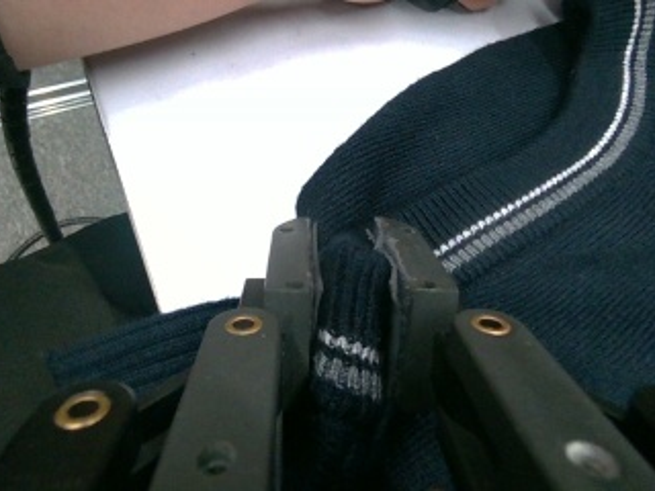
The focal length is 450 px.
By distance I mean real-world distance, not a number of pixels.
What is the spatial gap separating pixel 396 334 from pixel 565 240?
0.068 m

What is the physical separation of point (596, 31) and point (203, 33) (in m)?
0.141

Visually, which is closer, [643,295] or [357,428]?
[357,428]

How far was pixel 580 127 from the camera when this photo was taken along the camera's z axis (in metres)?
0.144

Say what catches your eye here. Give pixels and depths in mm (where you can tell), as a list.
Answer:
- sweater (568,205): 130 mm
- forearm (127,25): 143 mm
- black cable (27,154)

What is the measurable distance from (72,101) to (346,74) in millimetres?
981

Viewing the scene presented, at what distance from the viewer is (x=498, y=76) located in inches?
6.33

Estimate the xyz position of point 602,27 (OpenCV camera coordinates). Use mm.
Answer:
(98, -78, 163)

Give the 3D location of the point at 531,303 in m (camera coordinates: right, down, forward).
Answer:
(0.045, 0.013, 0.100)

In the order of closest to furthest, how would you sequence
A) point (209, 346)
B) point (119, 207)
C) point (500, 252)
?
point (209, 346)
point (500, 252)
point (119, 207)

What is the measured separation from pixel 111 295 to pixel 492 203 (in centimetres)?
13.1

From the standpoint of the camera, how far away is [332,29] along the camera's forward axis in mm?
165

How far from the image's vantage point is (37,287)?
154 mm

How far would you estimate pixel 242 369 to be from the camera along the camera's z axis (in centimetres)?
6.1

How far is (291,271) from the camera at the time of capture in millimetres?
84

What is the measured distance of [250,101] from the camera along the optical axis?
15.3 centimetres

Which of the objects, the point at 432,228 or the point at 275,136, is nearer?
the point at 432,228

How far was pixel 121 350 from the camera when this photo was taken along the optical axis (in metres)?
0.092
